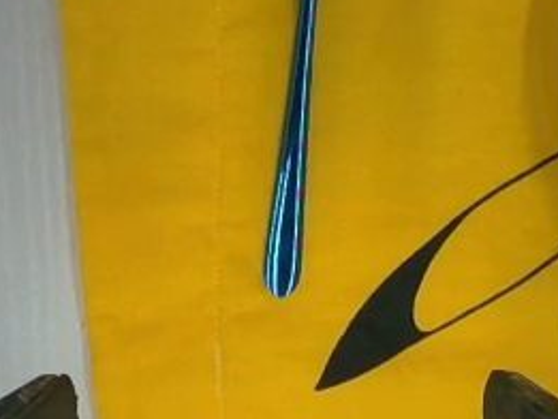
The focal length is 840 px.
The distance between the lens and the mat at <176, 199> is 248 mm.
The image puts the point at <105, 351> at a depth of 261 mm.
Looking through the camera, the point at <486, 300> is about 272 mm away.
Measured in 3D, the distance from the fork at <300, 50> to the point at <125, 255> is 79 mm.
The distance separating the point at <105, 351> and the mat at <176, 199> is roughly 55 mm.
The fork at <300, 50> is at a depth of 240 mm.
